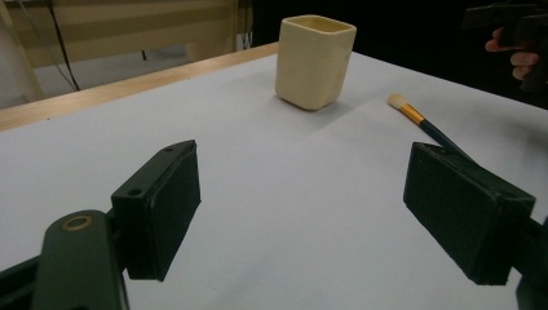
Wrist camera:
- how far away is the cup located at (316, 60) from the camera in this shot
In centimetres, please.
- 35.8 cm or so.
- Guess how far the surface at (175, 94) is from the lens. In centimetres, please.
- 40.8 cm or so.
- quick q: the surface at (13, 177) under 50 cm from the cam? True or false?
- true
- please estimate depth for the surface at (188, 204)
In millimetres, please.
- That's 93 mm.
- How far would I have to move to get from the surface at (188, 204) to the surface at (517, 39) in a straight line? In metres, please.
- About 0.441 m, straight-line.
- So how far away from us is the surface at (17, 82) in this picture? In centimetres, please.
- The depth is 139.2 cm.
